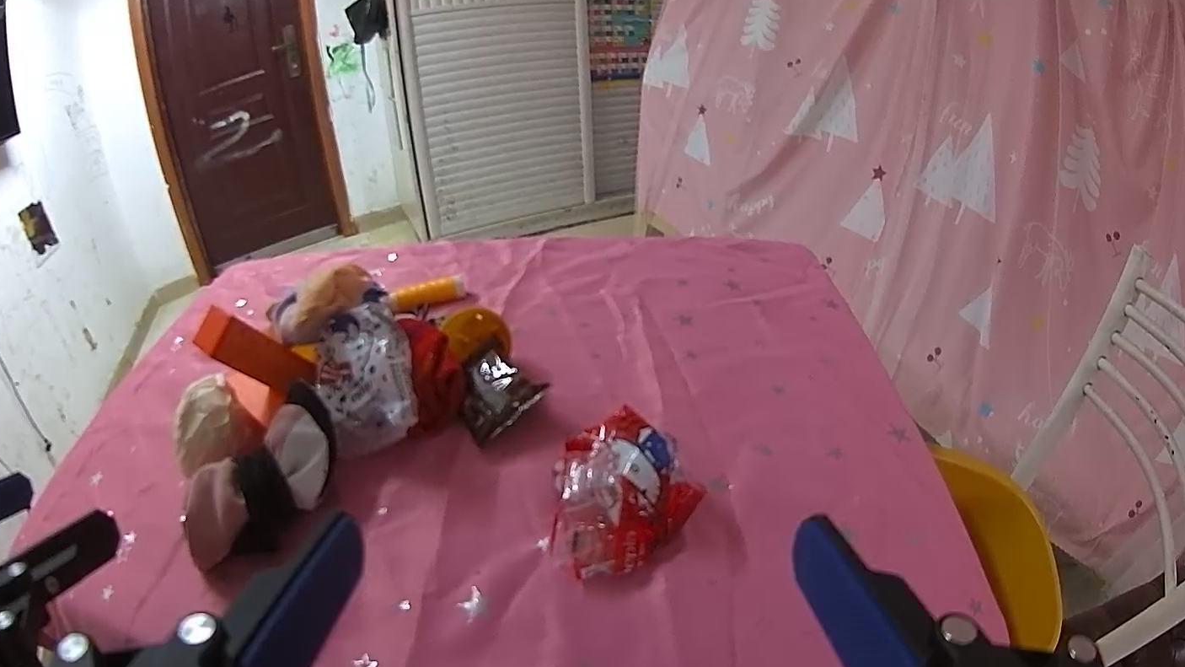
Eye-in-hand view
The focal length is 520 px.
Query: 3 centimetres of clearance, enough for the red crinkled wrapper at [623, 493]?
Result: No.
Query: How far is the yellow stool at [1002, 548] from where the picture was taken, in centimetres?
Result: 33.9
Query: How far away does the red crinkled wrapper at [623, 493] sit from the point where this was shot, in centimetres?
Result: 20.2
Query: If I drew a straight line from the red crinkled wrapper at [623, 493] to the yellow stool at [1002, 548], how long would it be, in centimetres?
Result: 41.4
